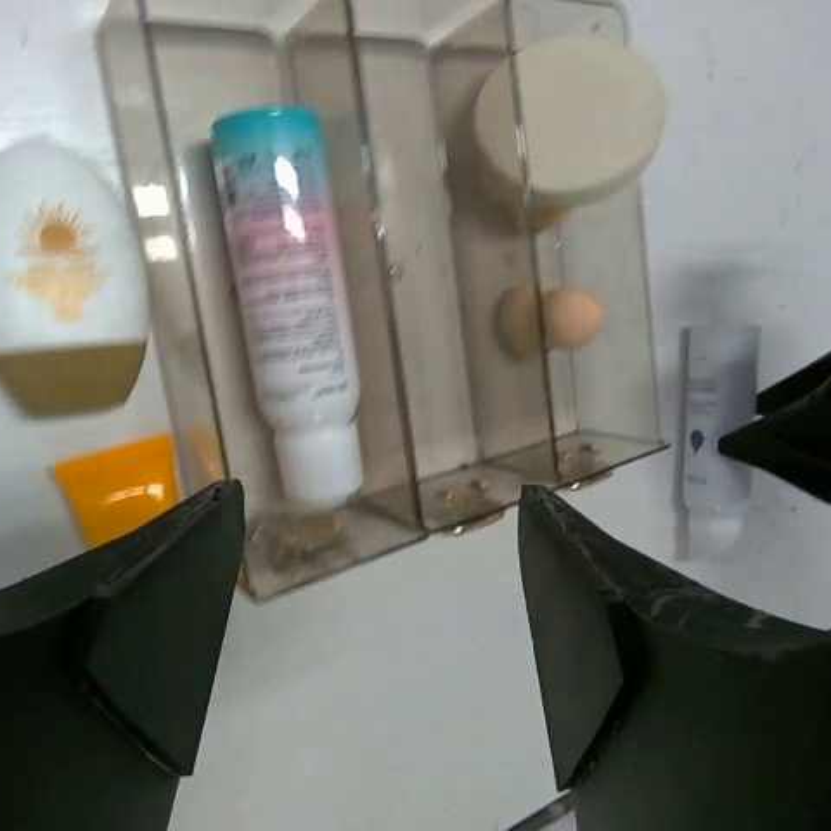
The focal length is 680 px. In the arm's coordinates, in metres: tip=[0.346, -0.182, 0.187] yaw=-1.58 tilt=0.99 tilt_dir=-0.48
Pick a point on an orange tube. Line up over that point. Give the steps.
Orange tube: pixel (116, 489)
Going straight down, the gripper lands at: (176, 447)
Error right in the image ≈ -0.024 m
Error up in the image ≈ -0.015 m
Image right, in the arm's axes = (cos(yaw), sin(yaw)) = (cos(-1.58), sin(-1.58)) = (-0.009, -1.000)
Image up, in the arm's axes = (-sin(yaw), cos(yaw)) = (1.000, -0.009)
Move = error right × image right + error up × image up = -0.024 × (-0.009, -1.000) + (-0.015) × (1.000, -0.009) = (-0.015, 0.024) m
Target = tip + move = (0.346, -0.182) + (-0.015, 0.024) = (0.331, -0.158) m
Length of the move = √((-0.015)² + 0.024²) = 0.028 m
Already lined up (within 0.02 m)? 0.028 ≥ 0.02, so no
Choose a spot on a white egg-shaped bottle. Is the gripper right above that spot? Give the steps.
White egg-shaped bottle: pixel (52, 260)
Going straight down, the gripper lands at: (176, 447)
Error right in the image ≈ -0.048 m
Error up in the image ≈ 0.070 m
Image right, in the arm's axes = (cos(yaw), sin(yaw)) = (cos(-1.58), sin(-1.58)) = (-0.009, -1.000)
Image up, in the arm's axes = (-sin(yaw), cos(yaw)) = (1.000, -0.009)
Move = error right × image right + error up × image up = -0.048 × (-0.009, -1.000) + 0.070 × (1.000, -0.009) = (0.070, 0.047) m
Target = tip + move = (0.346, -0.182) + (0.070, 0.047) = (0.416, -0.135) m
Length of the move = √(0.070² + 0.047²) = 0.084 m
Lined up (within 0.02 m)? 0.084 ≥ 0.02, so no
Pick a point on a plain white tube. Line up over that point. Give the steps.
Plain white tube: pixel (721, 376)
Going straight down, the gripper lands at: (176, 447)
Error right in the image ≈ 0.342 m
Error up in the image ≈ 0.033 m
Image right, in the arm's axes = (cos(yaw), sin(yaw)) = (cos(-1.58), sin(-1.58)) = (-0.009, -1.000)
Image up, in the arm's axes = (-sin(yaw), cos(yaw)) = (1.000, -0.009)
Move = error right × image right + error up × image up = 0.342 × (-0.009, -1.000) + 0.033 × (1.000, -0.009) = (0.030, -0.342) m
Target = tip + move = (0.346, -0.182) + (0.030, -0.342) = (0.376, -0.524) m
Length of the move = √(0.030² + (-0.342)²) = 0.343 m
Already lined up (within 0.02 m)? 0.343 ≥ 0.02, so no
